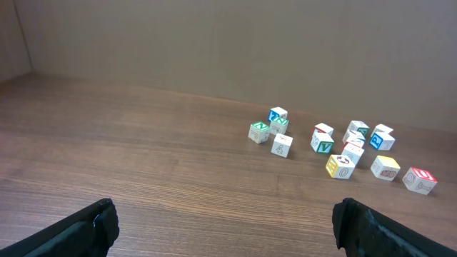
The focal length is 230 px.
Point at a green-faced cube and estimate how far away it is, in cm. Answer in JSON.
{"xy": [259, 130], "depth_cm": 44.4}
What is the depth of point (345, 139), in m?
0.498
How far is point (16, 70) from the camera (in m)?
0.569
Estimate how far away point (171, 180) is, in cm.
33.9
